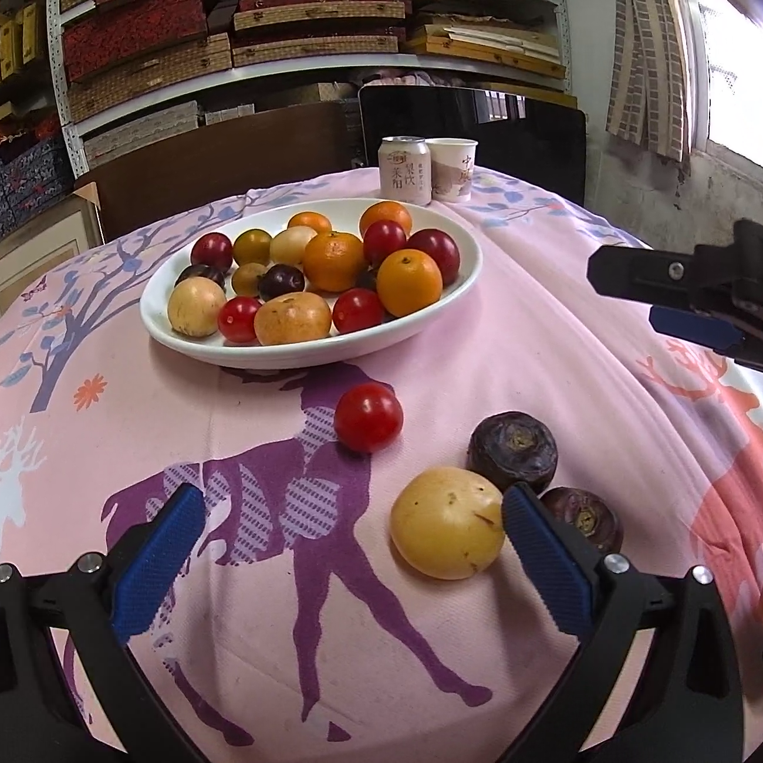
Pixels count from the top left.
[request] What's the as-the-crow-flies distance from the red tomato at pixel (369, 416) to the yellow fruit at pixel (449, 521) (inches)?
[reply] About 2.3in.
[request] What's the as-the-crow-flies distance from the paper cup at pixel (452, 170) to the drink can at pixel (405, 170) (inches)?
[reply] About 2.7in.
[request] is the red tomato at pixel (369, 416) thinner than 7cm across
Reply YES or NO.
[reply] YES.
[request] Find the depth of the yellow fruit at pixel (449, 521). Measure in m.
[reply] About 0.107m.
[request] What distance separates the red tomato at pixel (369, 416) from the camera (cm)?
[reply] About 15.1cm.
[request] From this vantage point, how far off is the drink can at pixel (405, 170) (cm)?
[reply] About 37.0cm.
